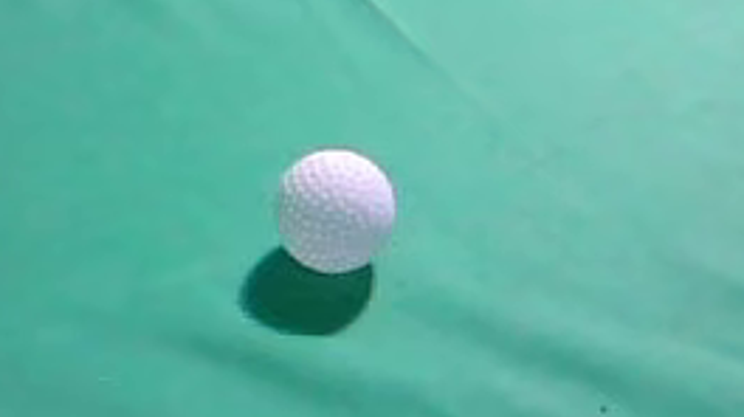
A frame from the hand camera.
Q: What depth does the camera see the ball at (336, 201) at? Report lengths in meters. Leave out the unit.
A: 0.439
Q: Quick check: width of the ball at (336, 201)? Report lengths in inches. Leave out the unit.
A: 1.5
